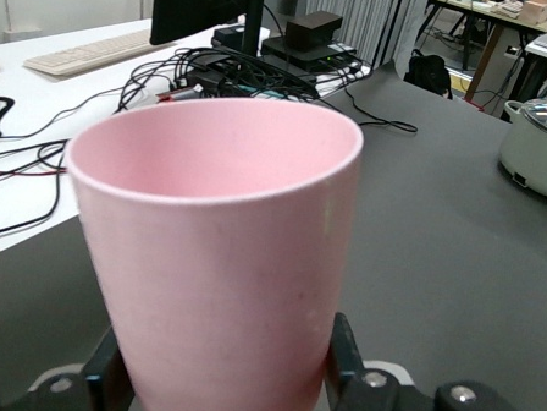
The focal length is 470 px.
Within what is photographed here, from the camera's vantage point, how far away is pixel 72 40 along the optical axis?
125.0cm

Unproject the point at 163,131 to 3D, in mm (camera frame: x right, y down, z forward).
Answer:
(-33, -22, 139)

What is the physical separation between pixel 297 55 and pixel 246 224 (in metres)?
1.26

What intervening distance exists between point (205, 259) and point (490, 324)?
67.4 centimetres

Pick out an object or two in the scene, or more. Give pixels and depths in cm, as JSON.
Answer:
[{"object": "cup", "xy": [216, 258], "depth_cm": 9.5}]

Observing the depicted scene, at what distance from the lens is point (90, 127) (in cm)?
11.8

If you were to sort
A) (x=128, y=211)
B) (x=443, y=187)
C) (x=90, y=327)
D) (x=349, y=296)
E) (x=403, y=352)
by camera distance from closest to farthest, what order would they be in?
(x=128, y=211), (x=90, y=327), (x=403, y=352), (x=349, y=296), (x=443, y=187)

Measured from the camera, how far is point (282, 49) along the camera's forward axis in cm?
130.7

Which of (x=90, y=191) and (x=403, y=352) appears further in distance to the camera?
(x=403, y=352)

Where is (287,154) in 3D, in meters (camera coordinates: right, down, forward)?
(0.004, -0.016, 0.149)

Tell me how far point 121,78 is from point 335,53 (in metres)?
0.61

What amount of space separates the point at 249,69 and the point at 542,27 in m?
1.88

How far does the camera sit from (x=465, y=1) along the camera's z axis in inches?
97.30

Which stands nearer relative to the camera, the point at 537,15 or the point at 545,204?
the point at 545,204

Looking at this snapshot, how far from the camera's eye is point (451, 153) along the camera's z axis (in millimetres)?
1067

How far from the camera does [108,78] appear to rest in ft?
3.61

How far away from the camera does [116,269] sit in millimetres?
104

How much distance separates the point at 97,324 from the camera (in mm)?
565
